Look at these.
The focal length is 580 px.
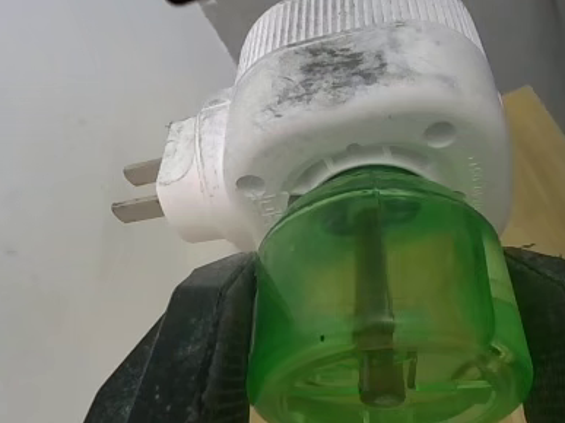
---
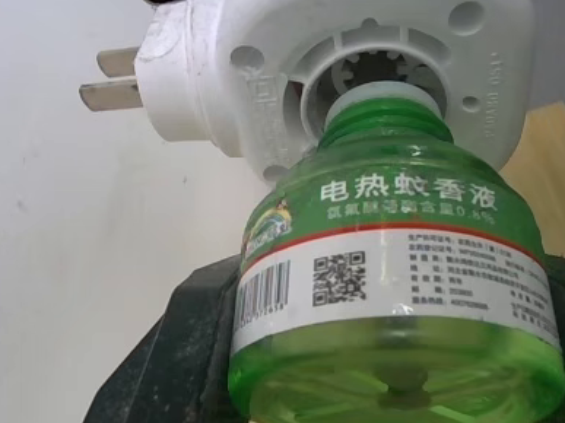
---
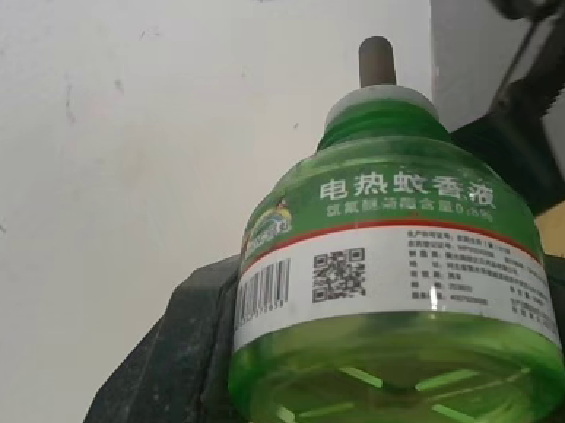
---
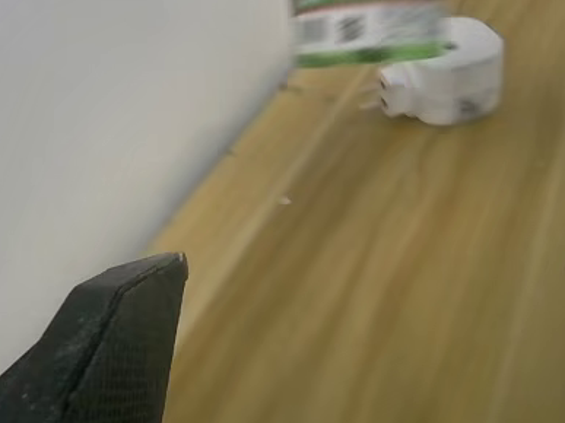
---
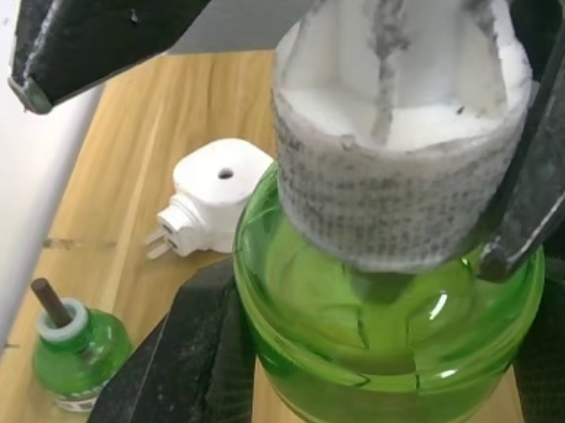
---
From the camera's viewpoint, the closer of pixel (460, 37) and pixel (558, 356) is pixel (460, 37).
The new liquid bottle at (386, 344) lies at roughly 0.066m from the camera.
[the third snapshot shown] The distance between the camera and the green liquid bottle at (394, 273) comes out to 0.060m.
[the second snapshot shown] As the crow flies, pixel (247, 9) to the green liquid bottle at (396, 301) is 0.054m.
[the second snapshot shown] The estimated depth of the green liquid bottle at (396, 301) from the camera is 0.058m.
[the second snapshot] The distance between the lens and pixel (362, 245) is 0.062m.
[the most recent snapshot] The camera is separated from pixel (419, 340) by 0.066m.
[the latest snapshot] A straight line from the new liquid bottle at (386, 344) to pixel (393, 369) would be 0.003m long.
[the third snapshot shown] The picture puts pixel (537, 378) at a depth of 0.064m.
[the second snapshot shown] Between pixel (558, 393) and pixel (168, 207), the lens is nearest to pixel (558, 393).
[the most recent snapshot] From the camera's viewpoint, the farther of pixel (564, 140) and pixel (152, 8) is pixel (152, 8).
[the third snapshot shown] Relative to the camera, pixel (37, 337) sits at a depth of 0.237m.
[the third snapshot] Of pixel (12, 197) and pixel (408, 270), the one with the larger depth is pixel (12, 197).
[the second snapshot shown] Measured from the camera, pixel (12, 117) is 0.335m away.
